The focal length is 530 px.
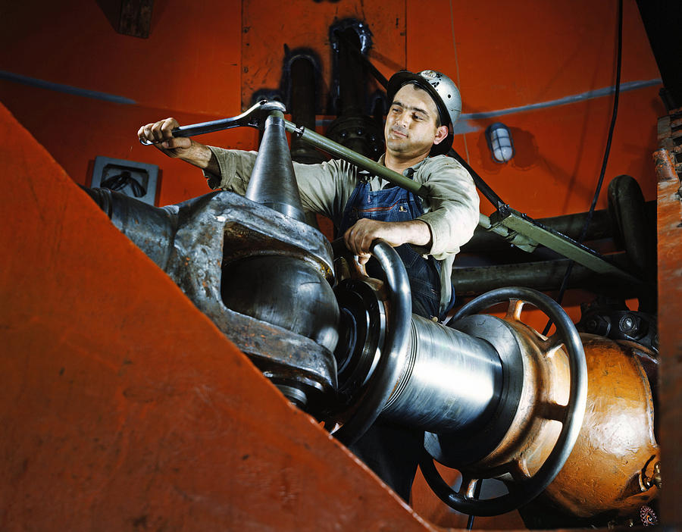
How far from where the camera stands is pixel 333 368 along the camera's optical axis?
776mm

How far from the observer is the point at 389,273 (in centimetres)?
91

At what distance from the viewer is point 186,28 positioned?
267 cm

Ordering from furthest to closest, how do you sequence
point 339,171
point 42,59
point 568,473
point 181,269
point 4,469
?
point 42,59 → point 339,171 → point 568,473 → point 181,269 → point 4,469

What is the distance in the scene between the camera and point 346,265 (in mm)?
1190

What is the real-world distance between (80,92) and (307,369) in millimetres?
2224

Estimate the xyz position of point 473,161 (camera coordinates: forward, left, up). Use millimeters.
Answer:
(2760, -695, 548)

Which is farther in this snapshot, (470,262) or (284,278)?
(470,262)

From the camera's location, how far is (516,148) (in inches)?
108

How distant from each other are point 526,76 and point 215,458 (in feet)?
9.40

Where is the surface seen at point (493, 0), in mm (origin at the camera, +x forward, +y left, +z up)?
(2928, -846, 1472)

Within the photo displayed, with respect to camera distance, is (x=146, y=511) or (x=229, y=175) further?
(x=229, y=175)

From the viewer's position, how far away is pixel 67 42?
2.41 metres

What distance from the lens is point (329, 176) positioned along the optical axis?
1902mm

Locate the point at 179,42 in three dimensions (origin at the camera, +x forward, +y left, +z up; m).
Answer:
(2.62, 0.80, 1.11)

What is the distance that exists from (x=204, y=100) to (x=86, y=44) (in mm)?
573

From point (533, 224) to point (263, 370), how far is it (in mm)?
1747

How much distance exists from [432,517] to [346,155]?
4.73ft

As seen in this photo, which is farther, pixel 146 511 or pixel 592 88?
pixel 592 88

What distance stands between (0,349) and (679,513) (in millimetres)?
541

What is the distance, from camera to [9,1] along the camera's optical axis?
2324 millimetres

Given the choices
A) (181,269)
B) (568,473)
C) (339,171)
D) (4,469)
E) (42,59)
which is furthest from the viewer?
(42,59)

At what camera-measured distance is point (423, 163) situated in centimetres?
180
